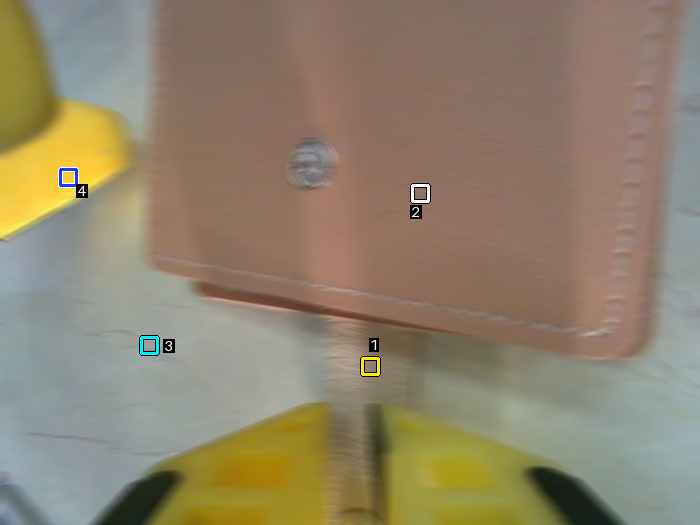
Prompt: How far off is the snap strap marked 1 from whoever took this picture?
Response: 9.6cm

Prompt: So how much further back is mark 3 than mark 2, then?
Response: 6.8cm

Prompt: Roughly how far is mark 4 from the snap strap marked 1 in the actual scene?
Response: 9.8cm

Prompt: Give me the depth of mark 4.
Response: 11.8cm

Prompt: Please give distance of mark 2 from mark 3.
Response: 10.6cm

